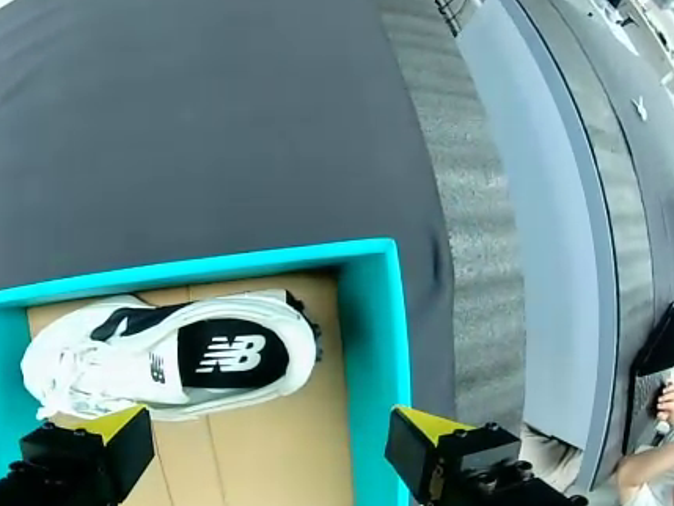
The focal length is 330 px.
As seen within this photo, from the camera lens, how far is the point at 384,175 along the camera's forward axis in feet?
1.188

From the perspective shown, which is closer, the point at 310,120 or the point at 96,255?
the point at 96,255

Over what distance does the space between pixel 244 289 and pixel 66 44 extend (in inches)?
18.16

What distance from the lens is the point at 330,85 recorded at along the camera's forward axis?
14.34 inches

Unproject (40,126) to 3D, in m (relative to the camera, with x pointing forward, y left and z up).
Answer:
(0.276, 0.365, 0.181)

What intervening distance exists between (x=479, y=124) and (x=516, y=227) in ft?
0.476

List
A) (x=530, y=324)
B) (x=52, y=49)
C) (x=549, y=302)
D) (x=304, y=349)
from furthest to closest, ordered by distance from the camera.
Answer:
(x=530, y=324) > (x=549, y=302) > (x=52, y=49) > (x=304, y=349)

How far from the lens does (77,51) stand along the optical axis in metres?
0.298

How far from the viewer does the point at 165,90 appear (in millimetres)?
320

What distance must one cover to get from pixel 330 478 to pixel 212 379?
0.183m

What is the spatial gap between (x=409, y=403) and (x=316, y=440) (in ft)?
0.533

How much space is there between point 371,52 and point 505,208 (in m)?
0.266

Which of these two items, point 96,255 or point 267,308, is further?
point 96,255

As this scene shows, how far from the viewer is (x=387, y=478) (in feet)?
0.695

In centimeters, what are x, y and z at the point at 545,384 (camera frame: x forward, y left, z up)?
(65.7, -53.6, -29.6)

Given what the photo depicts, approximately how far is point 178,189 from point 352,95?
0.751ft

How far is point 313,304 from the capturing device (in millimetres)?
323

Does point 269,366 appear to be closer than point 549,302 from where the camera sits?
Yes

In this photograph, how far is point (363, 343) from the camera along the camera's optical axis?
0.261m

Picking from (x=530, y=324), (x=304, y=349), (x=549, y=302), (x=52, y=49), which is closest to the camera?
(x=304, y=349)

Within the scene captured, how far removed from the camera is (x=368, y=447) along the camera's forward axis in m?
0.259

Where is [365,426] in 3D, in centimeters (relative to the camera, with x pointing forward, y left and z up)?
(26.5, -3.0, -15.1)

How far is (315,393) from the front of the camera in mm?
313
